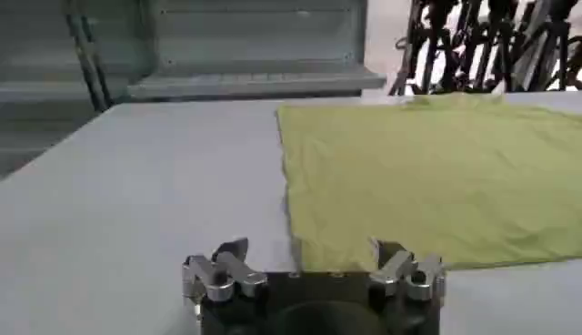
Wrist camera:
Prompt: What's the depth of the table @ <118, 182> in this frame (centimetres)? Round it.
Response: Close to 34cm.

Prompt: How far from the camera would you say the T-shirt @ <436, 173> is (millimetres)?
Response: I'd estimate 353mm.

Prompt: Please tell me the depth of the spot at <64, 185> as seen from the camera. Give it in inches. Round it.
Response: Maybe 13in.

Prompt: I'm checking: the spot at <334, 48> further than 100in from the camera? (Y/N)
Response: N

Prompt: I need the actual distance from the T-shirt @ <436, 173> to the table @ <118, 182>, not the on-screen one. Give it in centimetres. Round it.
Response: Roughly 37cm.

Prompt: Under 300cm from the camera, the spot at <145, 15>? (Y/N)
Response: Y

